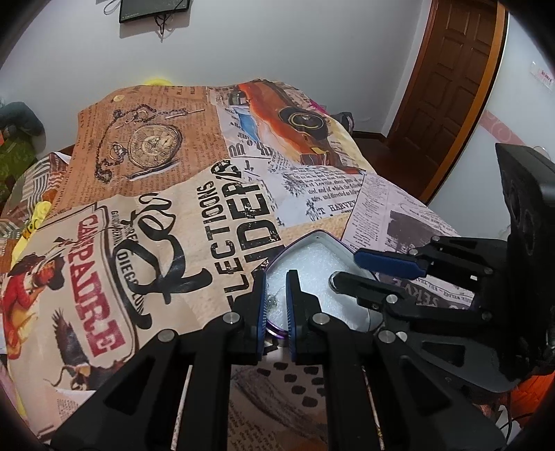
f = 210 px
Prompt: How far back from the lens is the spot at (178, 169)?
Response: 369 mm, roughly.

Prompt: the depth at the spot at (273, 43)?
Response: About 980 mm from the camera.

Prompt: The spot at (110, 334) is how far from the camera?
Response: About 124 mm from the camera.

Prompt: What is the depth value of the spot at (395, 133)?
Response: Depth: 1742 mm.

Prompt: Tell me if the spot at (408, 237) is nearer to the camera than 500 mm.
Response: Yes

